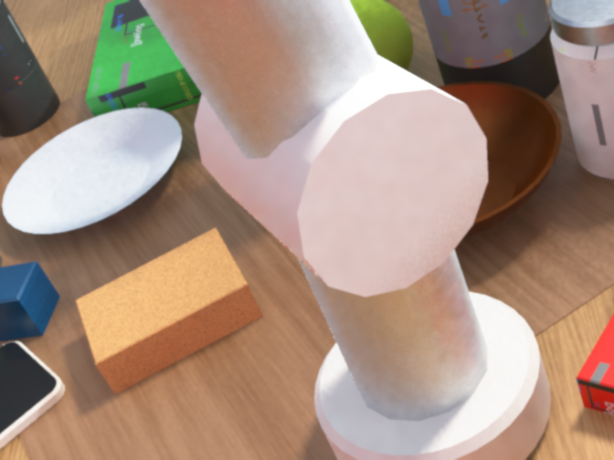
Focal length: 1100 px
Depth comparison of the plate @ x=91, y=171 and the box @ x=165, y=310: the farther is the plate.
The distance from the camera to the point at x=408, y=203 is 16.0 inches.
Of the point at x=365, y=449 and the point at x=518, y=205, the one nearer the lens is the point at x=365, y=449.
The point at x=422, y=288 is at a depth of 17.6 inches.
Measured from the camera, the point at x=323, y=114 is 15.1 inches away.
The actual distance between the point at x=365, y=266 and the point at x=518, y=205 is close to 8.0 inches.
